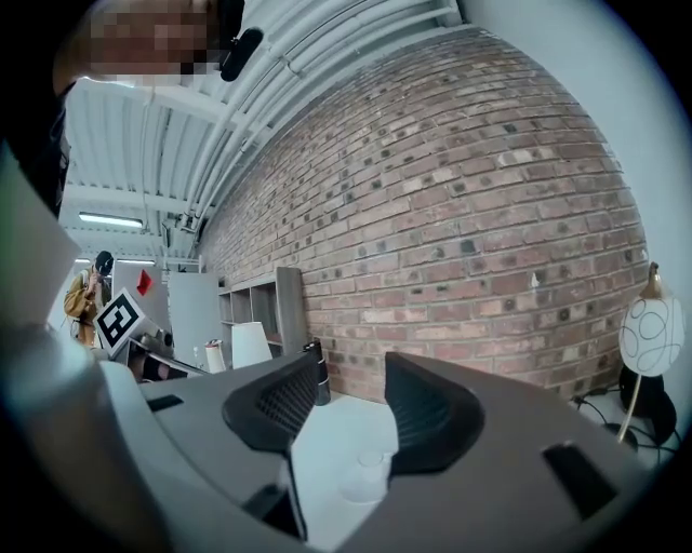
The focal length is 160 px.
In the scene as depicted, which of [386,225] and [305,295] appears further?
[305,295]

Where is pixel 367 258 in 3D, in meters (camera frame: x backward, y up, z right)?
(-0.575, 0.056, 0.059)

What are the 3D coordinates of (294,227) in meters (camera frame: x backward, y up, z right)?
(-0.811, 0.246, -0.290)

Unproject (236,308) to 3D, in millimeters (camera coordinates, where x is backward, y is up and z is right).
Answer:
(-933, -222, -744)

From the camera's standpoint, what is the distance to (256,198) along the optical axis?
43.64 inches

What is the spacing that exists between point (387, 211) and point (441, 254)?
0.23 meters

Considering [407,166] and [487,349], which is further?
[407,166]

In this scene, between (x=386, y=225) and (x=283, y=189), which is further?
(x=283, y=189)

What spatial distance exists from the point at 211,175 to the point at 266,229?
1.22 metres

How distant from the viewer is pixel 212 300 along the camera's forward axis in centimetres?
129.8

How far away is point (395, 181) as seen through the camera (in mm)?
518

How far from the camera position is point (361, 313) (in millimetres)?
581

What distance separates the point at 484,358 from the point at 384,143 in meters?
0.81

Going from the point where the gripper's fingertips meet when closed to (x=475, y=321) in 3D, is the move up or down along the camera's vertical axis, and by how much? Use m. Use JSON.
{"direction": "down", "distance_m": 0.077}

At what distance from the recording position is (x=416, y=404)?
2.55 inches

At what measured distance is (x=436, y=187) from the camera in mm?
442

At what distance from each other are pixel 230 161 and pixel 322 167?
1.37 metres

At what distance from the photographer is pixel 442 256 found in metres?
0.44

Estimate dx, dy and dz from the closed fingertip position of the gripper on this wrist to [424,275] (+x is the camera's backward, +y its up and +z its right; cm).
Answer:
(-35.9, 4.8, 22.8)

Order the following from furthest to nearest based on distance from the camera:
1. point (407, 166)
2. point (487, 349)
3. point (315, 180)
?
point (315, 180) → point (407, 166) → point (487, 349)

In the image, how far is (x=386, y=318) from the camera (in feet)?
1.73

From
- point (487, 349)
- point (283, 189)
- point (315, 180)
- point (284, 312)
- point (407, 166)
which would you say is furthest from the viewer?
point (283, 189)

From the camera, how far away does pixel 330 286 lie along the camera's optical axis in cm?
66.5

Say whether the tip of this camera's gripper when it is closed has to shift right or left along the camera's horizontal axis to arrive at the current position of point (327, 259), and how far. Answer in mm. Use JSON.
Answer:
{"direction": "left", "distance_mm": 90}

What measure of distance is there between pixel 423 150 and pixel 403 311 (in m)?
0.55

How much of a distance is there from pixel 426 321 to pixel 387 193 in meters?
0.44

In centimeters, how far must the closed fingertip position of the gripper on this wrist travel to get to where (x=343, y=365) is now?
60.8
